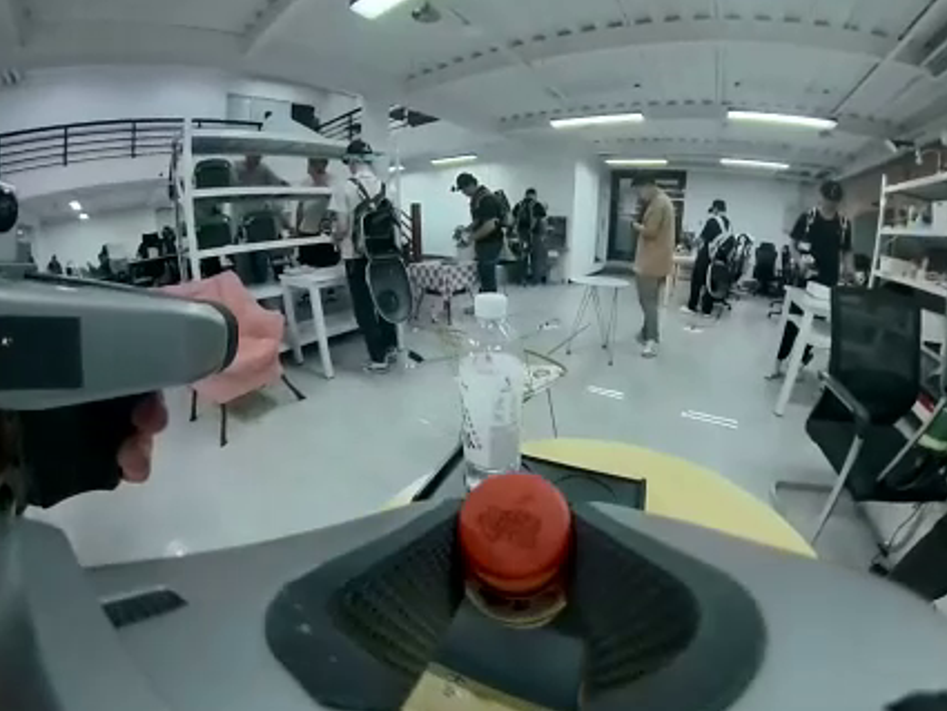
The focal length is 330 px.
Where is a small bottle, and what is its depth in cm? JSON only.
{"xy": [493, 375], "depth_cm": 30.4}
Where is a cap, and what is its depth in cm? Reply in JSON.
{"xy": [493, 308], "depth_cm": 30.1}
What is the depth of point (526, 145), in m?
5.502
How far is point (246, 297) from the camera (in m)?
1.892
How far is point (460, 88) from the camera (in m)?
3.688
